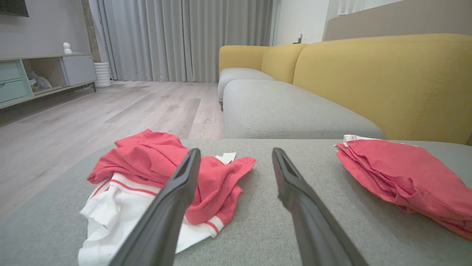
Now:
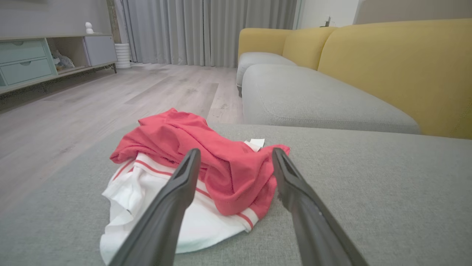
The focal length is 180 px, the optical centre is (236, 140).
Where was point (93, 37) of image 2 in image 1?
[71, 57]
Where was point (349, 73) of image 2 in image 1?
[320, 86]
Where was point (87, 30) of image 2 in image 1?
[65, 50]
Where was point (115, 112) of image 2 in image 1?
[95, 132]
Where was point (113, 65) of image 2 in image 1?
[92, 84]
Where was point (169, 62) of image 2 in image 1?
[151, 79]
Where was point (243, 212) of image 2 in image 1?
[210, 220]
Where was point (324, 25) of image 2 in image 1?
[297, 41]
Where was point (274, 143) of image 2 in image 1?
[244, 155]
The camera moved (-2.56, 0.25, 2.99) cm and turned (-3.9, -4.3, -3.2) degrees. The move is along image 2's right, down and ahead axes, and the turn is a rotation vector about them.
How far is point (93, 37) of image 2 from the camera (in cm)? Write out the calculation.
In image 1: (71, 57)
Lens distortion: too large to triangulate
Depth by eye ~ 199.5 cm
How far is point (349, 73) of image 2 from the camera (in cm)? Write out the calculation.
In image 1: (320, 86)
Lens distortion: small
With the camera's turn undone = (320, 86) rotated by (3.9, 4.3, 3.2) degrees = (343, 75)
Disparity in x = 343 - 349 = -6 px, too small to triangulate
Depth by eye ~ 106.2 cm
